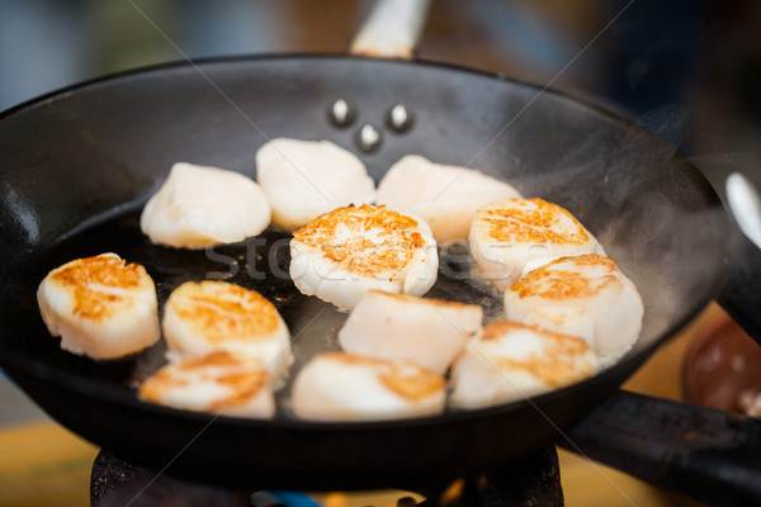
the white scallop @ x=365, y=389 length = 4.0 centimeters
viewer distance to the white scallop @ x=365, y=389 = 28.4 centimeters
